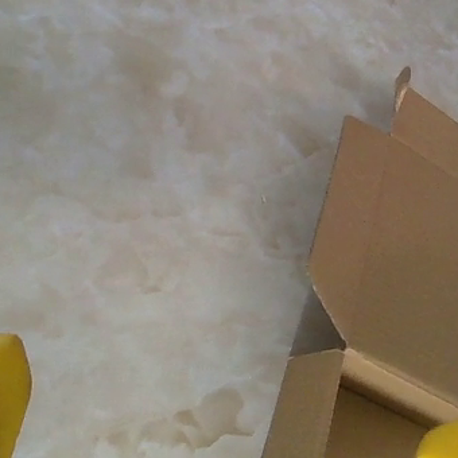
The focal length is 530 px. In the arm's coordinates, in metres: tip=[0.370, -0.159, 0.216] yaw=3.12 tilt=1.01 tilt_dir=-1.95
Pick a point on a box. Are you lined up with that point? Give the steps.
Box: at (430, 268)
Going straight down, the gripper lands at: (44, 405)
Gap right in the picture ≈ 0.195 m
Gap up in the picture ≈ 0.080 m
Picture right, in the arm's axes = (cos(yaw), sin(yaw)) = (cos(3.12), sin(3.12)) = (-1.000, 0.022)
Picture up, in the arm's axes = (-sin(yaw), cos(yaw)) = (-0.022, -1.000)
Move = gap right × picture right + gap up × picture up = 0.195 × (-1.000, 0.022) + 0.080 × (-0.022, -1.000) = (-0.197, -0.076) m
New position = tip + move = (0.370, -0.159) + (-0.197, -0.076) = (0.173, -0.235) m
Distance to move = √((-0.197)² + (-0.076)²) = 0.211 m
Lined up (within 0.02 m)? 0.211 ≥ 0.02, so no
